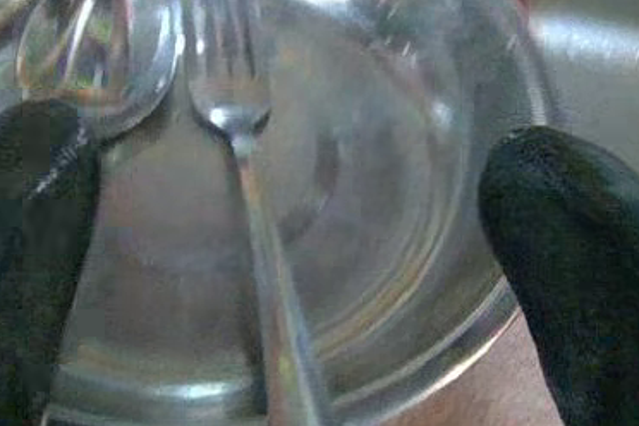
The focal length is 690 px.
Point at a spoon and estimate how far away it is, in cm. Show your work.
Pixel: (64, 47)
Edges: (37, 3), (171, 81)
Size in the image = √((171 − 37)² + (81 − 3)²) = 155 px
Physical size ≈ 4.2 cm
Distance = focal length × physical size ÷ size in the image = 690 × 4.2 ÷ 155 = 18.7 cm
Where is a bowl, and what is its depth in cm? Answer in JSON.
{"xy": [404, 64], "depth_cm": 18.8}
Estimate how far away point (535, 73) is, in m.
0.164
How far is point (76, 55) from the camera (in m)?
0.178
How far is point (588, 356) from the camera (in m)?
0.074
